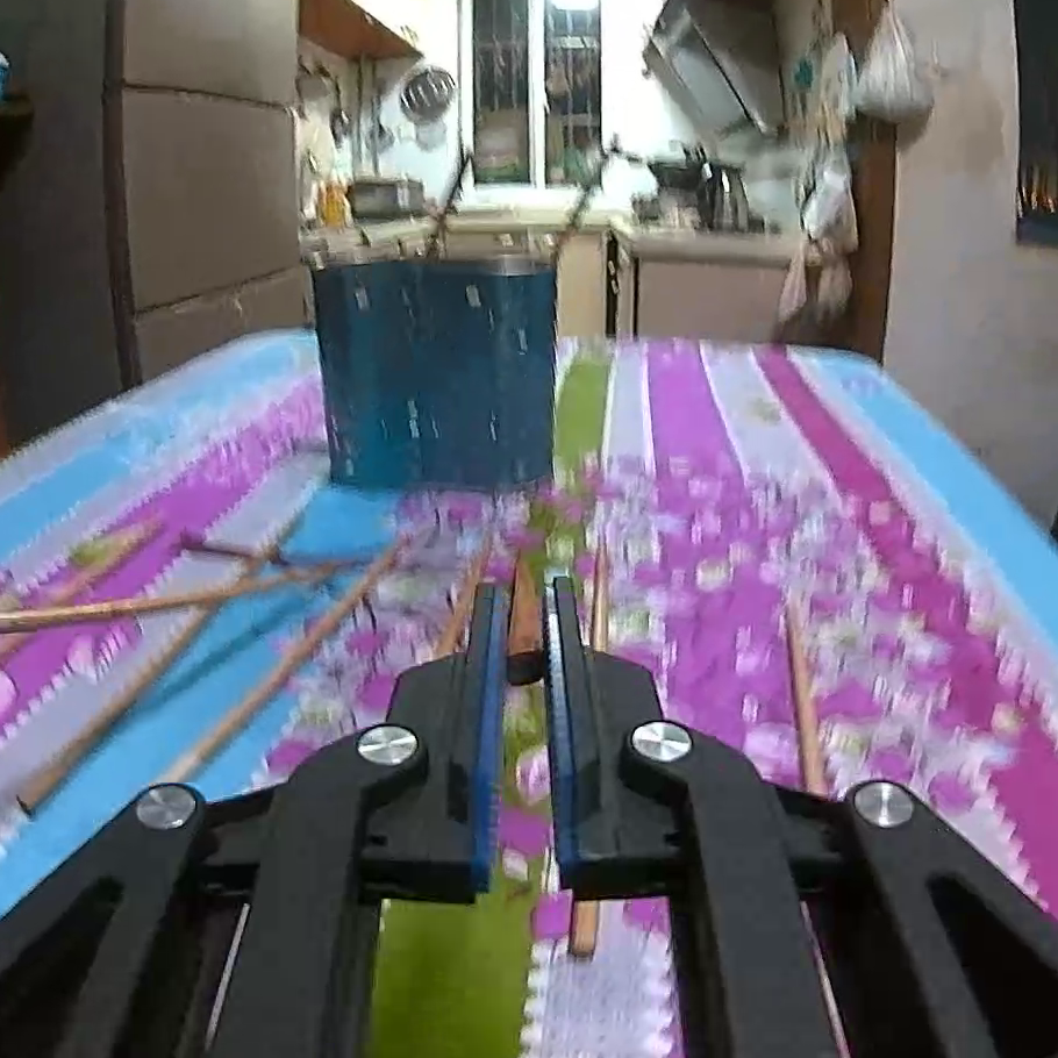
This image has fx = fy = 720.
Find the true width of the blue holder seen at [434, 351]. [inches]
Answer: 5.6
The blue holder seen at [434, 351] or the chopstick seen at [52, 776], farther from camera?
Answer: blue holder
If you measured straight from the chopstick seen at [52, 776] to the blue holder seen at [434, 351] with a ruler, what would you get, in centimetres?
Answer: 29.9
